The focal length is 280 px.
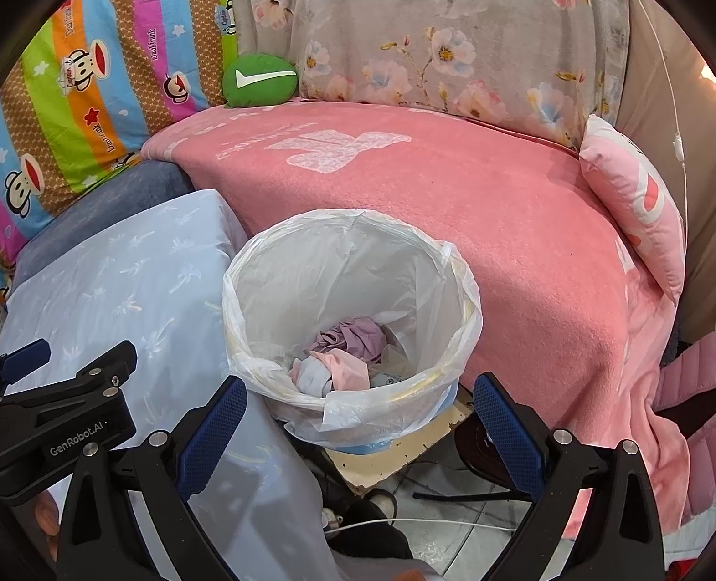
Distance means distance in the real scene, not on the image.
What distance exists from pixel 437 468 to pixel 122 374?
955mm

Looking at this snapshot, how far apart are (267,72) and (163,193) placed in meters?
0.752

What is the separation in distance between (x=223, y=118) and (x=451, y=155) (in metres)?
0.862

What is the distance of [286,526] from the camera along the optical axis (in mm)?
137

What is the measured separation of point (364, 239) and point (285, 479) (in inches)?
11.32

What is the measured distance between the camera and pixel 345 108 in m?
0.797

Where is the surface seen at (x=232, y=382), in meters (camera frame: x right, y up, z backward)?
(-0.047, -0.034, -0.094)

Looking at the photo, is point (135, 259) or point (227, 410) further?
point (135, 259)

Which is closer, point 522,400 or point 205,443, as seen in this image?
point 205,443

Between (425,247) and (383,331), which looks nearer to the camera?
(425,247)

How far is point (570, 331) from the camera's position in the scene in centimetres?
23.9

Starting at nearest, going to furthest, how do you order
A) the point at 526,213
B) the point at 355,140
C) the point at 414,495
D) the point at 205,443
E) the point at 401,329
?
1. the point at 205,443
2. the point at 526,213
3. the point at 401,329
4. the point at 355,140
5. the point at 414,495

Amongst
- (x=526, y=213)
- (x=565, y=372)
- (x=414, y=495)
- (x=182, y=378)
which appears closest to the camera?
(x=182, y=378)

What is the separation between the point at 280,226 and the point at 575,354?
0.377 m

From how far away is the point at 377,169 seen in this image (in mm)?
422

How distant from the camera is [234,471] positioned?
16.1 centimetres

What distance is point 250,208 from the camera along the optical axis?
50.1 centimetres

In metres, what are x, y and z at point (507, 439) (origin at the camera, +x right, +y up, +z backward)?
(0.050, -0.049, -0.075)

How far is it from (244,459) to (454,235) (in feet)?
0.985

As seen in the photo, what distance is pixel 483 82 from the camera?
2.034ft

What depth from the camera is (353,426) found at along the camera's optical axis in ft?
0.598

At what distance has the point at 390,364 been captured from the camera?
1.405ft

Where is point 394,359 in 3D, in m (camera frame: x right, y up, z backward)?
(0.058, -0.108, -0.431)
